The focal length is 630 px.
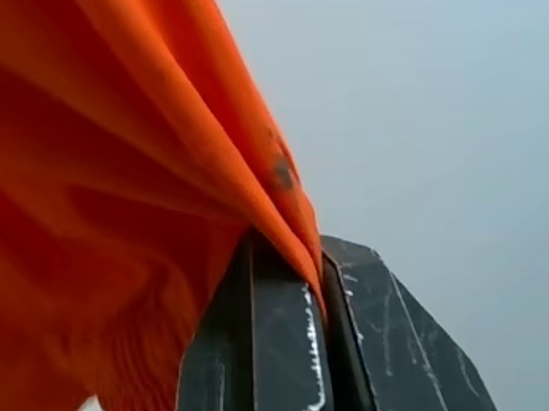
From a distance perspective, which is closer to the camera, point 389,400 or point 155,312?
point 389,400

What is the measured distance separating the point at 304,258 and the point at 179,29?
30mm

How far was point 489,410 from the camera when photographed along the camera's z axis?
62mm

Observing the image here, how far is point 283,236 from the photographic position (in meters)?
0.074

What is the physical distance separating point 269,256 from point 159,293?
0.040 metres

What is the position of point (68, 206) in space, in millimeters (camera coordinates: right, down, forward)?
(-34, 0, 104)

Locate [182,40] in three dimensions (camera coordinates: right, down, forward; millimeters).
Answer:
(-10, -19, 70)

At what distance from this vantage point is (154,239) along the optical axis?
0.326ft

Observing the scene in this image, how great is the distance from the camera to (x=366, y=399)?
0.061 metres

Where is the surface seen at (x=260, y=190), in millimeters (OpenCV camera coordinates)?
(-2, -2, 75)

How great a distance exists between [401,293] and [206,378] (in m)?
0.024

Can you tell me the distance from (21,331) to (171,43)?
11.9 centimetres

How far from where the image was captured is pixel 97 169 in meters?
0.085

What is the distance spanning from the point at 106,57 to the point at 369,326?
0.042m

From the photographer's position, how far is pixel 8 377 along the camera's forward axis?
0.177 m

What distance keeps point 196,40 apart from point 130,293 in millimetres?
59

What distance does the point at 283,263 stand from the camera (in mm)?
75

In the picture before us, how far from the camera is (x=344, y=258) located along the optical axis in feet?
0.251

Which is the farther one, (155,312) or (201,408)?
(155,312)

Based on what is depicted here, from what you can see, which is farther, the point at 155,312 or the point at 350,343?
the point at 155,312

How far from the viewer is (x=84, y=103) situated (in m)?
0.075
